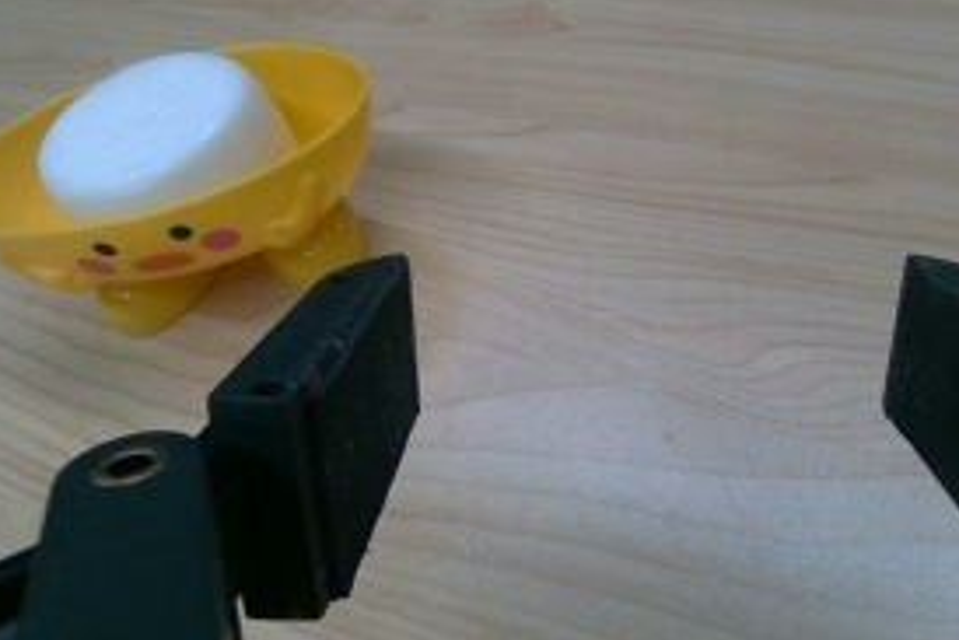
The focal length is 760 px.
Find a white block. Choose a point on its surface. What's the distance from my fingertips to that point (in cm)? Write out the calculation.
Where the fingertips would meet: pixel (650, 323), depth ≈ 11.2 cm
White block: pixel (166, 131), depth ≈ 20.4 cm
Forward = object depth − fingertip depth = 20.4 − 11.2 = 9.2 cm
Right of the fingertips ≈ -12.3 cm
Down from the fingertips ≈ -4.6 cm
Straight-line distance = √(forward² + right² + down²) = √(9.2² + (-12.3)² + (-4.6)²) = 16.0 cm
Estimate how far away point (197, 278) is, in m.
0.246
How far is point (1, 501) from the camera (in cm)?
21.4
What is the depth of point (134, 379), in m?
0.235
